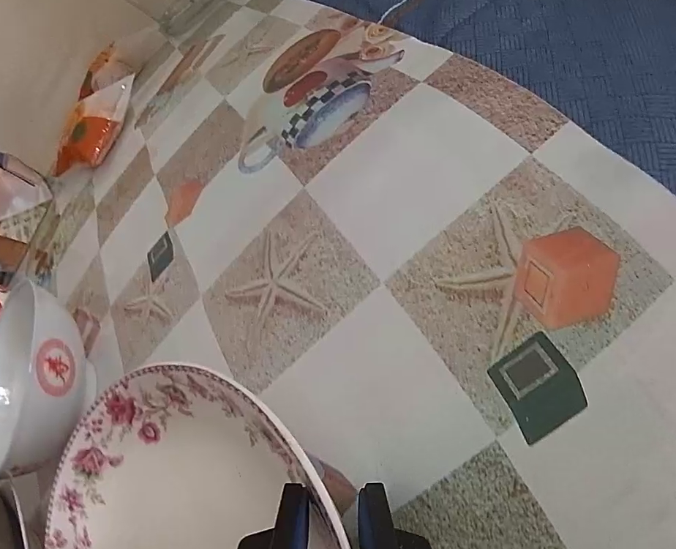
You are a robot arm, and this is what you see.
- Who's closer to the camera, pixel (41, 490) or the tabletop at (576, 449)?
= tabletop at (576, 449)
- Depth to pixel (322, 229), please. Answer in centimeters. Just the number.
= 17.1
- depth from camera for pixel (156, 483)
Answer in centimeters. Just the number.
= 16.1
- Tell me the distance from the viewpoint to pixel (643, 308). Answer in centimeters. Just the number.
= 9.9
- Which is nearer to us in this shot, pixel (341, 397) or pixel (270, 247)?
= pixel (341, 397)
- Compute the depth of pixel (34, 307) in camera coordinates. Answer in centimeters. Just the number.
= 18.6
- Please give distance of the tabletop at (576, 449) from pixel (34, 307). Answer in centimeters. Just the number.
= 23.1
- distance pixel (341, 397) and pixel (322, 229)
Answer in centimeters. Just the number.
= 6.5
